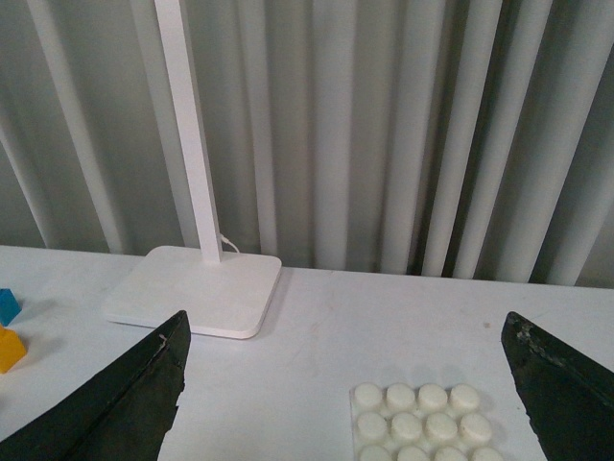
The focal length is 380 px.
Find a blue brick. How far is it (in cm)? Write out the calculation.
Position in the image: (10, 307)
Endpoints: (10, 291), (10, 322)
Apparent size = 322 - 291 = 31 px
Real size ≈ 4.0 cm
Depth = focal length · real size / apparent size = 380 · 4.0 / 31 = 49.0 cm
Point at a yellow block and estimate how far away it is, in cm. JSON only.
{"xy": [11, 348], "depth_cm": 43.3}
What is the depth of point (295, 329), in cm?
49.2
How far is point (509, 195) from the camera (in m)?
0.552
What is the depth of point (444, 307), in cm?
53.6
